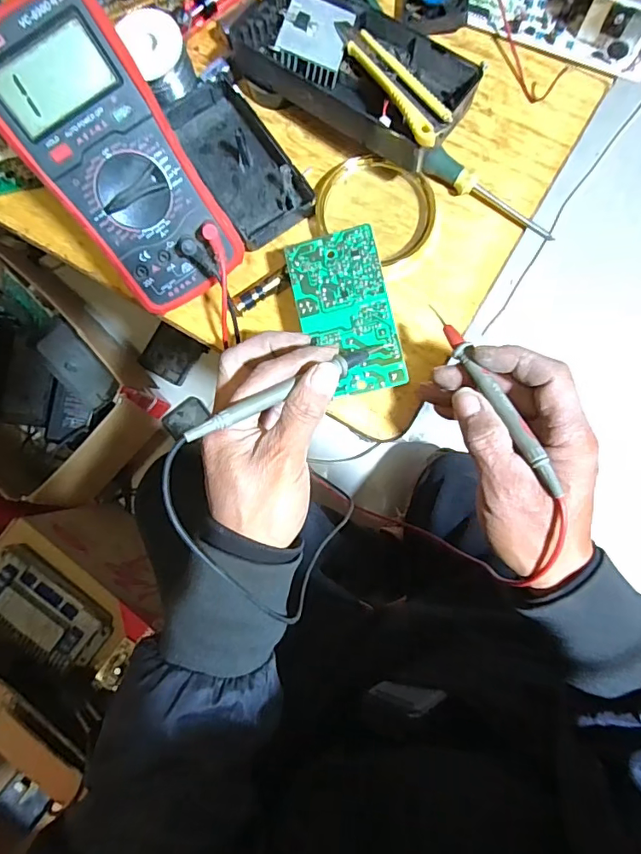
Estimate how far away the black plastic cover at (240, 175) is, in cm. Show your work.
Edges: (197, 83), (293, 227)
Real size: about 13.3 cm
Size in pixels = sqrt((293 - 197)^2 + (227 - 83)^2) = 173 px
Focal length: about 490 px
Depth = focal length * real size / size in pixels = 490 * 13.3 / 173 = 37.7 cm
